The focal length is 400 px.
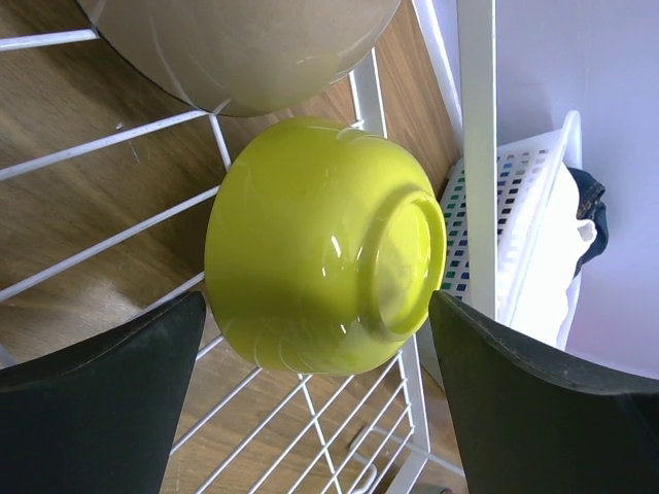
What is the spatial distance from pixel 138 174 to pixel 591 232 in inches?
15.96

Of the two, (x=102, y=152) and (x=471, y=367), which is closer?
(x=471, y=367)

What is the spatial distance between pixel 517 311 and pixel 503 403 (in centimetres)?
22.6

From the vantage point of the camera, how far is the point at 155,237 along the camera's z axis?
173 millimetres

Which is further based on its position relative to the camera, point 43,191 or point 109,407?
point 43,191

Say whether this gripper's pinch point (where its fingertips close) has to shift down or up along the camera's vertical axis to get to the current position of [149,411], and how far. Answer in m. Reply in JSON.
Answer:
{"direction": "down", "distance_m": 0.024}

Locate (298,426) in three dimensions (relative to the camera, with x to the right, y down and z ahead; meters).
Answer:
(-0.023, 0.118, 0.271)

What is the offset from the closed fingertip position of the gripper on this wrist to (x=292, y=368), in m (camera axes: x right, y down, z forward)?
(-0.008, 0.025, 0.001)

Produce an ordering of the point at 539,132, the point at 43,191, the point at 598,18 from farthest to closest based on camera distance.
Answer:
1. the point at 539,132
2. the point at 598,18
3. the point at 43,191

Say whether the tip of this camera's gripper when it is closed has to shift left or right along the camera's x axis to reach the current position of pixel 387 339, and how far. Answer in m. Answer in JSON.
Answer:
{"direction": "right", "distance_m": 0.027}

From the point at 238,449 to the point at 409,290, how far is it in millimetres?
146

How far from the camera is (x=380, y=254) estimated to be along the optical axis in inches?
5.17

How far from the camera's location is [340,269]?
0.417ft

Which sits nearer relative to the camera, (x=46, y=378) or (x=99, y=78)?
(x=46, y=378)

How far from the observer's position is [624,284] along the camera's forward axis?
551 mm

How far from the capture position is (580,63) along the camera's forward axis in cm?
32.2

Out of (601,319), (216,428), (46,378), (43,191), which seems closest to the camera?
(46,378)

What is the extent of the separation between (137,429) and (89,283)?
7.6 cm

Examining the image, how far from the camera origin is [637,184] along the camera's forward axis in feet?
1.308

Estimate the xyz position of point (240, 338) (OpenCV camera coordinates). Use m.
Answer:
(-0.033, 0.031, 0.145)

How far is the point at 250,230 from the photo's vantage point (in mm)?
129

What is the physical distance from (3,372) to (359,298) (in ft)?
0.301

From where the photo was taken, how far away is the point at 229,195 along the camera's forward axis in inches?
5.25

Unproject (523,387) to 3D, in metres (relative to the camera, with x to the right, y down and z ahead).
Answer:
(0.036, 0.026, 0.076)

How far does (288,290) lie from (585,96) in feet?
1.146

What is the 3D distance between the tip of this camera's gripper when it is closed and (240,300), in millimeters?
28

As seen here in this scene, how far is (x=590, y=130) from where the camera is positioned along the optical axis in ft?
1.216
